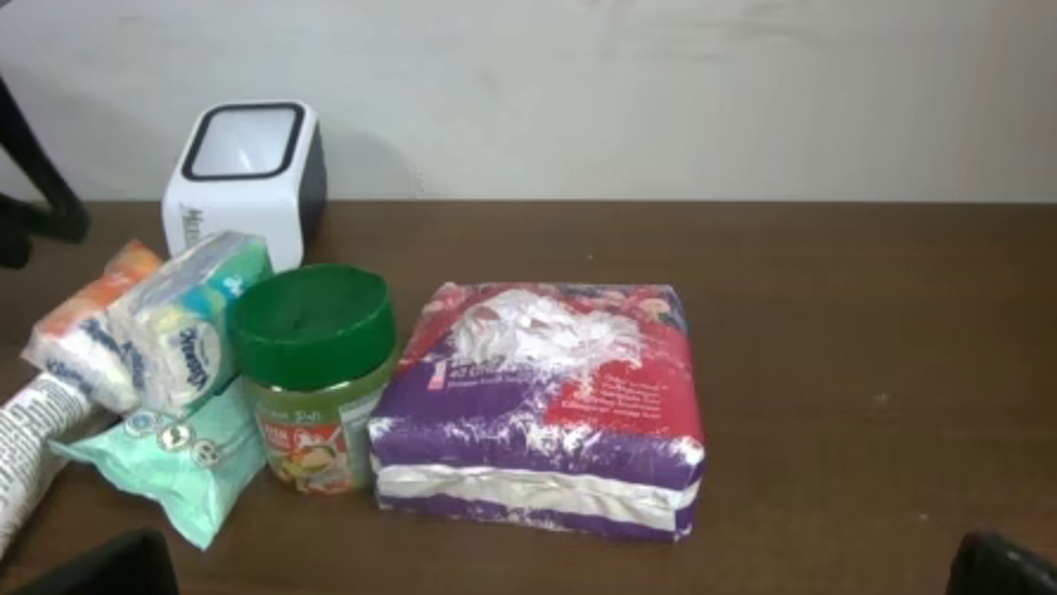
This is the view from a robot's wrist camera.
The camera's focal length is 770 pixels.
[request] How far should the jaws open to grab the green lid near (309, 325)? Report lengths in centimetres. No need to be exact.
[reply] 6 centimetres
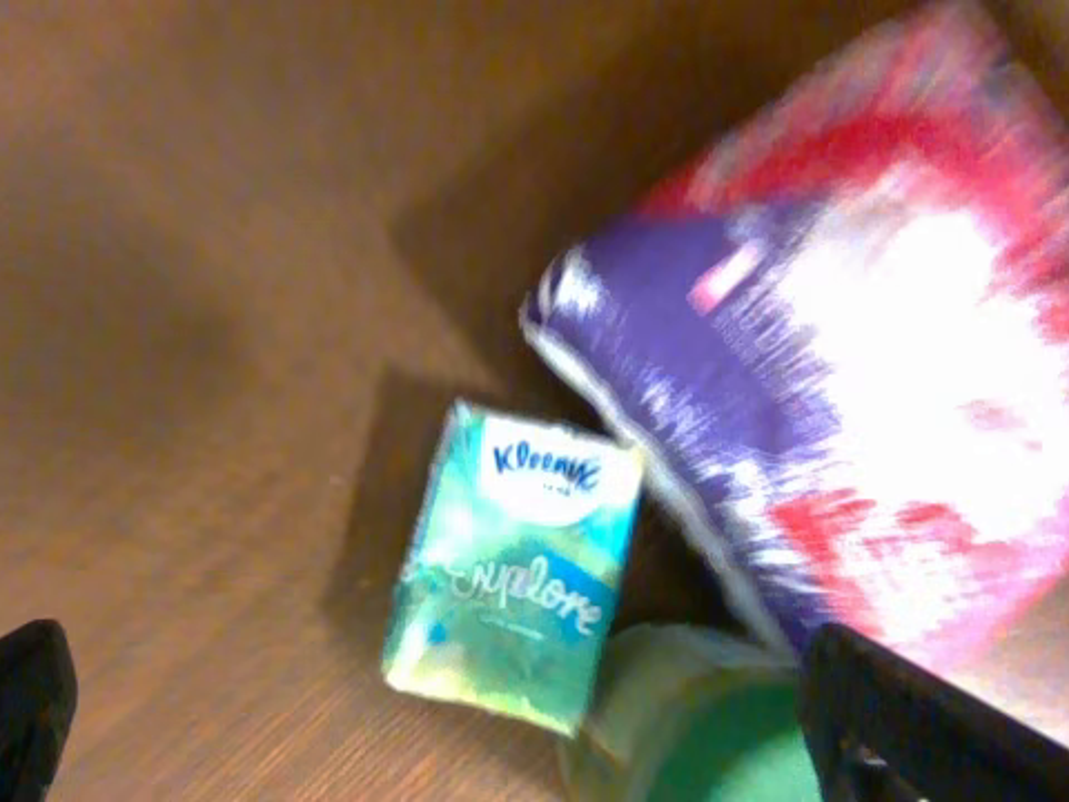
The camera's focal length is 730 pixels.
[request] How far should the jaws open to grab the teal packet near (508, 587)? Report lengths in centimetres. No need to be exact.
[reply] 5 centimetres
